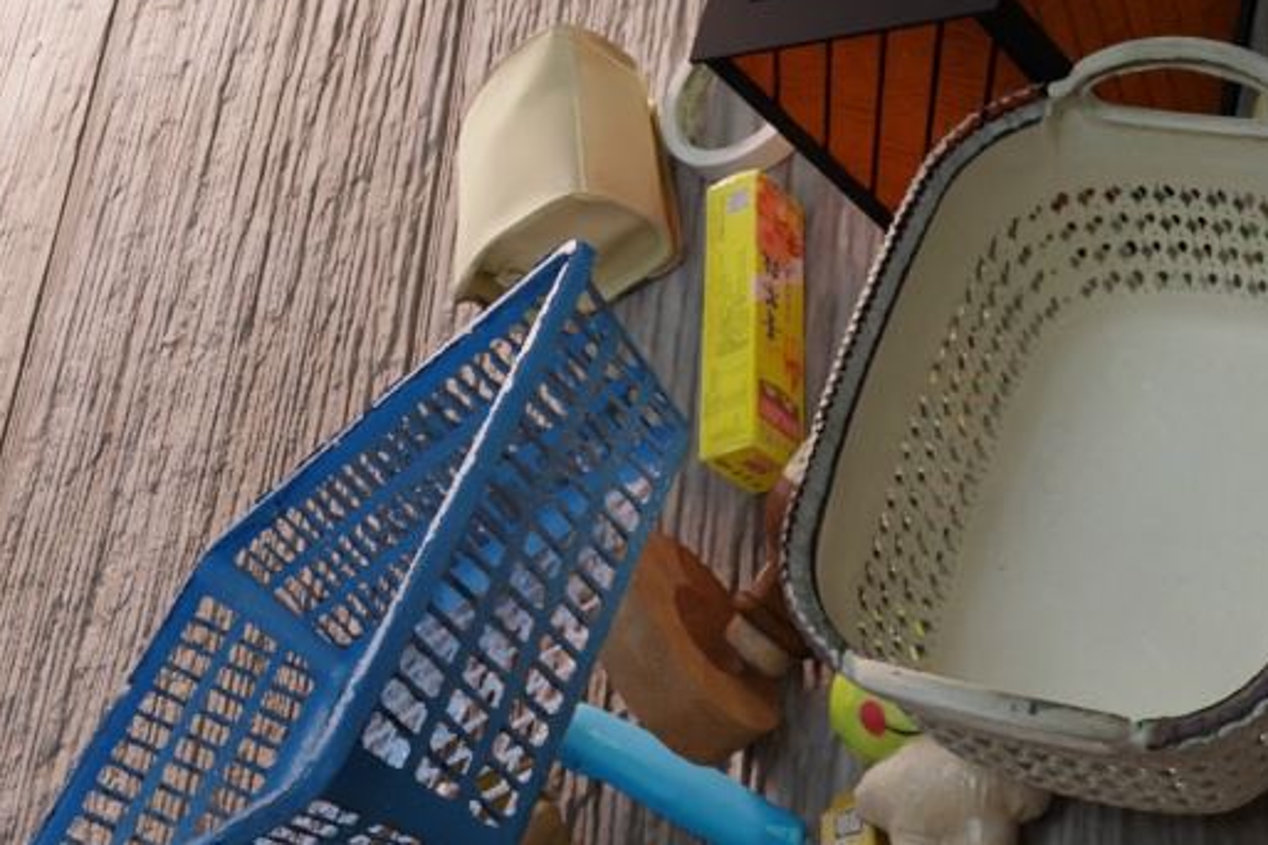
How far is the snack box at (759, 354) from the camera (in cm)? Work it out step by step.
Edges: (759, 171), (751, 493)
Actual size across the view ≈ 14.3 cm
Size in pixels = √((759 - 751)² + (493 - 171)²) = 322 px
Focal length ≈ 2270 px
Depth = focal length × actual size / size in pixels = 2270 × 14.3 / 322 = 100.8 cm
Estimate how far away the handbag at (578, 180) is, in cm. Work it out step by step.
Edges: (604, 37), (604, 298)
Actual size across the view ≈ 12.8 cm
Size in pixels = 298 - 37 = 261 px
Depth = focal length × actual size / size in pixels = 2270 × 12.8 / 261 = 111.3 cm
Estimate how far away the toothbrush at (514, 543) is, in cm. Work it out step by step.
Edges: (570, 362), (441, 666)
Actual size across the view ≈ 15.5 cm
Size in pixels = √((570 - 441)² + (666 - 362)²) = 330 px
Depth = focal length × actual size / size in pixels = 2270 × 15.5 / 330 = 106.6 cm
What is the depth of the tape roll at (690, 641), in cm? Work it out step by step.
Edges: (648, 538), (777, 728)
Actual size across the view ≈ 9.1 cm
Size in pixels = √((777 - 648)² + (728 - 538)²) = 230 px
Depth = focal length × actual size / size in pixels = 2270 × 9.1 / 230 = 89.8 cm
